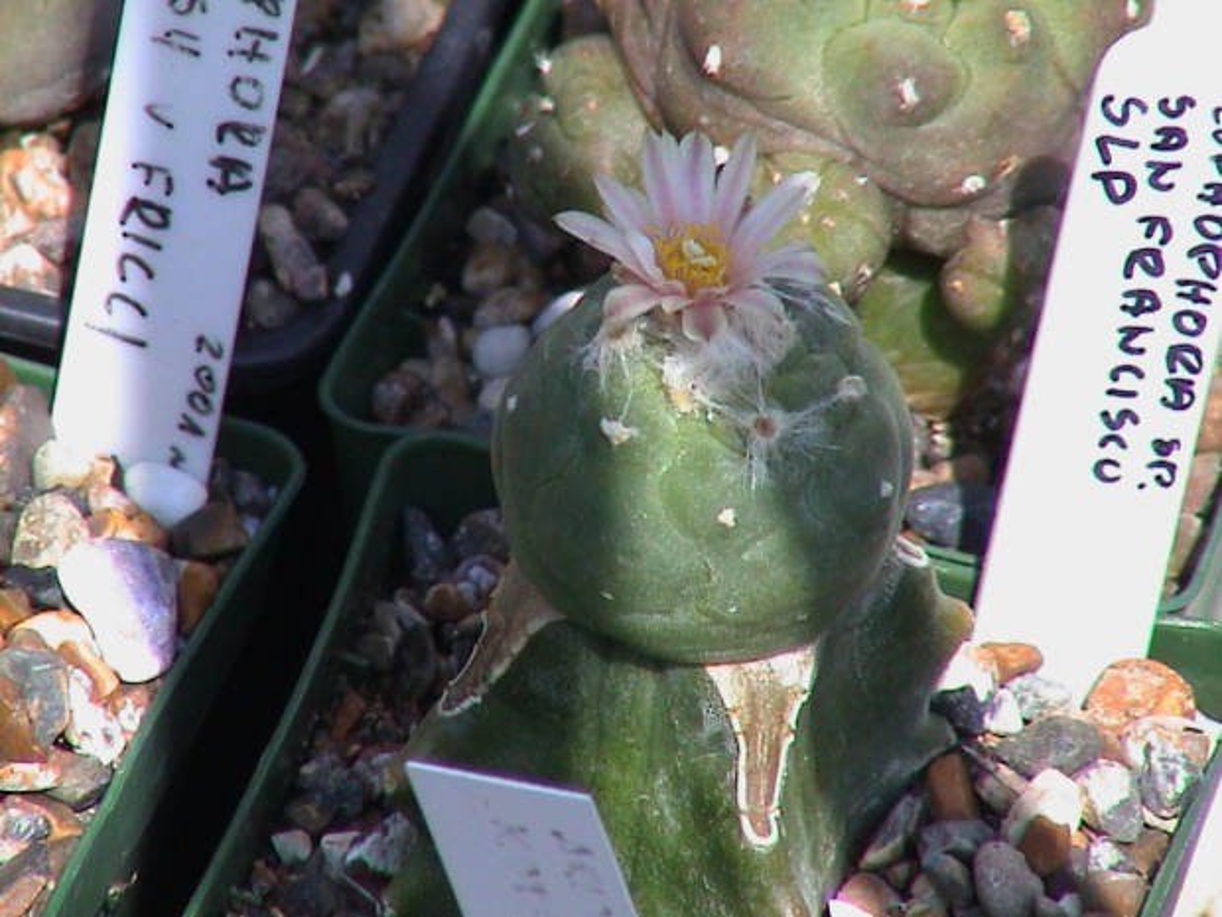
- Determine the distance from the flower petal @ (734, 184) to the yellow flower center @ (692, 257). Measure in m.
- 0.008m
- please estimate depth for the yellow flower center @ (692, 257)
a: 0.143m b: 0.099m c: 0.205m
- c: 0.205m
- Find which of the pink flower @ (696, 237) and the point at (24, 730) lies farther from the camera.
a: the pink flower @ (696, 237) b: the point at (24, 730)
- b: the point at (24, 730)
